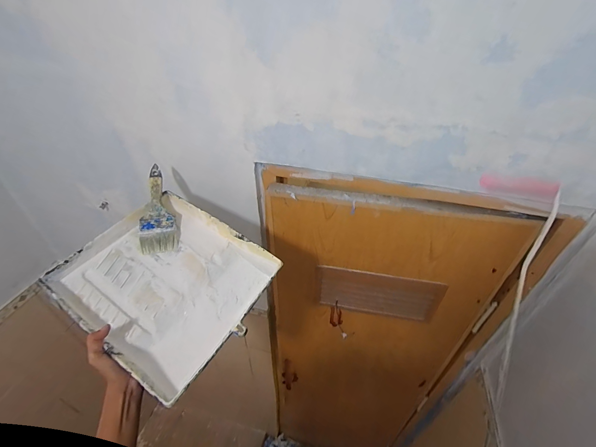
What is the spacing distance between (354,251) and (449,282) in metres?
0.28

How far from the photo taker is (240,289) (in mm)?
598

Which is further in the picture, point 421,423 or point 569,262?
point 421,423

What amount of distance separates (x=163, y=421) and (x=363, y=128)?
221.9 centimetres

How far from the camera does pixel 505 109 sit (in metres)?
0.48

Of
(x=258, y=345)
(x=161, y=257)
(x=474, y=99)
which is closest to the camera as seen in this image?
(x=474, y=99)

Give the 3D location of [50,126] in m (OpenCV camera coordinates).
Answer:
(-0.680, -0.265, 0.791)

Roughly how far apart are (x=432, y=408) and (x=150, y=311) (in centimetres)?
127.2

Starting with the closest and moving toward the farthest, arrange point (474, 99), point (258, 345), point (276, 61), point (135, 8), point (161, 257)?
1. point (474, 99)
2. point (276, 61)
3. point (161, 257)
4. point (135, 8)
5. point (258, 345)

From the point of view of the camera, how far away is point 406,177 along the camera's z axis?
60.9 centimetres

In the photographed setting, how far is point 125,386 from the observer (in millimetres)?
450

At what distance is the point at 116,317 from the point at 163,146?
40.8 cm

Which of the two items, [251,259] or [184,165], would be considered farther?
[184,165]

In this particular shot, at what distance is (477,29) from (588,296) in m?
0.57

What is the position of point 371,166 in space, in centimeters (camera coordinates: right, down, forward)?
(15.5, -12.0, 61.2)

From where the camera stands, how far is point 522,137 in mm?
501

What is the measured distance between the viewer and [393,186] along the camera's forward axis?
25.28 inches

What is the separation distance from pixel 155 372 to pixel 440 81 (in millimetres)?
666

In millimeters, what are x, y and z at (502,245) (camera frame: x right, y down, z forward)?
(472, 51, 665)

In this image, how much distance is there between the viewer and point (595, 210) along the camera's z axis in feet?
1.85

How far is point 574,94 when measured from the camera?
1.462 feet

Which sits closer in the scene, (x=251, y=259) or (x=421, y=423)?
(x=251, y=259)

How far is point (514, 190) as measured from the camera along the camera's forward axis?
570 mm
